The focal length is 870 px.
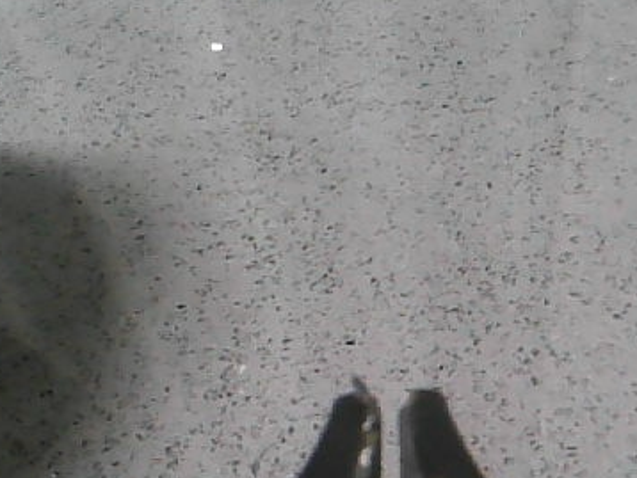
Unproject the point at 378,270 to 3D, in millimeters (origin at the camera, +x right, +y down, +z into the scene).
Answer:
(20, 11, 293)

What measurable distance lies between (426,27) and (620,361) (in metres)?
0.193

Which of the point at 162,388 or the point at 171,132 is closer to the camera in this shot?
the point at 162,388

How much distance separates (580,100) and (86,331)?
0.206 meters

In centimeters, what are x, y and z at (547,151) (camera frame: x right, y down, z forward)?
(8.6, -3.3, 32.3)

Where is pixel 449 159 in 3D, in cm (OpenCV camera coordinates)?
(5.0, -3.0, 32.8)

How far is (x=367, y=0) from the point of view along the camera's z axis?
411mm

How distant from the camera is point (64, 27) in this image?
0.424 m

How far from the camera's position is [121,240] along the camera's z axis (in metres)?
0.318

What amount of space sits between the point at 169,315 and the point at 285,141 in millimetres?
92

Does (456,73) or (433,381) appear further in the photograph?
(456,73)

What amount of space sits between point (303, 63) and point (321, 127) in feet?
0.153

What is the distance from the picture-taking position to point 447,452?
94 millimetres

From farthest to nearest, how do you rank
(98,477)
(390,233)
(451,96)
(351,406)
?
(451,96) → (390,233) → (98,477) → (351,406)

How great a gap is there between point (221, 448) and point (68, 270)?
96 mm

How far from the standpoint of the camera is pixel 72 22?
0.426m

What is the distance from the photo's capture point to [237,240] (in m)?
0.311

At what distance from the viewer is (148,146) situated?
355mm

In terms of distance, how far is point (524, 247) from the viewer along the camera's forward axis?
29.2 centimetres

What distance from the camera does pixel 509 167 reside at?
320mm

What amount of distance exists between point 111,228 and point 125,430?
88 mm

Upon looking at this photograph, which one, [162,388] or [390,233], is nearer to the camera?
[162,388]

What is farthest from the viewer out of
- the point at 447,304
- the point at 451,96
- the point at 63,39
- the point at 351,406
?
the point at 63,39
